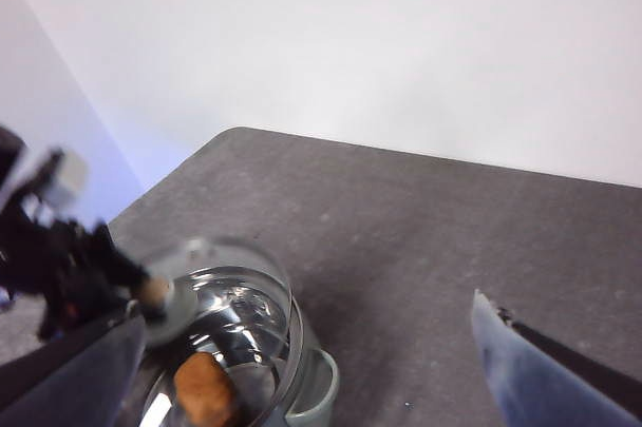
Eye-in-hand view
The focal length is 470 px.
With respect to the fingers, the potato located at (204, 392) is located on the left.
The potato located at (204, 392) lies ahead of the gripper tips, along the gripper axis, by 26.1 centimeters.
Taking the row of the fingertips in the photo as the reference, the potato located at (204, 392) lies below it.
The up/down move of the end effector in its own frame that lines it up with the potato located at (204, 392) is 25.3 centimeters down.
